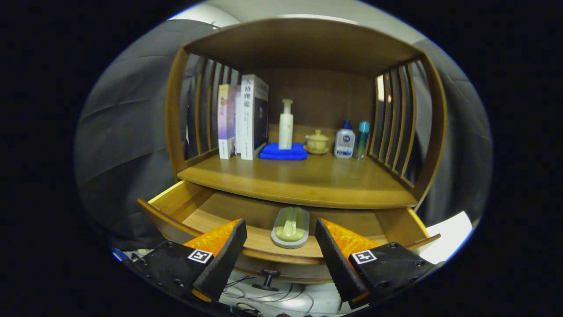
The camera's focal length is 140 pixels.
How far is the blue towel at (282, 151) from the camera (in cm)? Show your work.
Actual size ~ 12.3 cm
Edges: (262, 151), (306, 152)
Size in pixels = sqrt((306 - 262)**2 + (152 - 151)**2) = 44 px
Distance from the camera = focal length * actual size / size in pixels = 140 * 12.3 / 44 = 39.1 cm
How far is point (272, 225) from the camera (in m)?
0.30
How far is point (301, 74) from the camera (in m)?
0.44
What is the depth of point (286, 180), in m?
0.28
